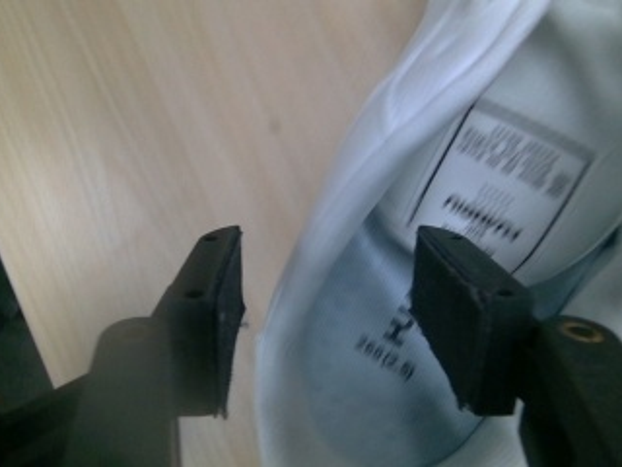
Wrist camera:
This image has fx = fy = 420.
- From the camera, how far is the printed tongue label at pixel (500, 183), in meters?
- Maybe 0.172 meters.
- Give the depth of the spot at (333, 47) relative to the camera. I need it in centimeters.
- Its depth is about 19.3 centimeters.
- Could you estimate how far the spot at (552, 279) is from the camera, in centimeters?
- 17.6 centimeters from the camera.
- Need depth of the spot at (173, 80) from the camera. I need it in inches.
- It's 7.8 inches away.
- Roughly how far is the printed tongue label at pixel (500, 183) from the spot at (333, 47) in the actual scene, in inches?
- Straight line: 3.7 inches.
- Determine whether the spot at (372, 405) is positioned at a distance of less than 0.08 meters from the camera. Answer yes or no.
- No.
